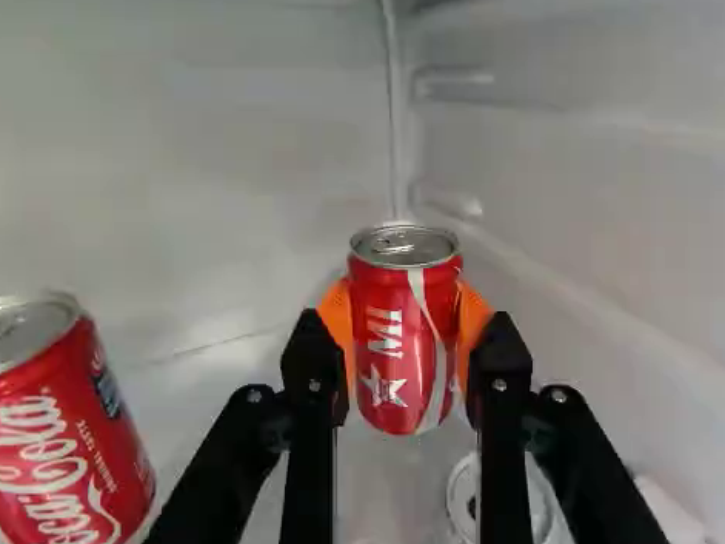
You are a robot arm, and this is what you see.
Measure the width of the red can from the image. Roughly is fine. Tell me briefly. The red can: about 38 mm.
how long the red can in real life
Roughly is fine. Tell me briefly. Estimated 83 mm.
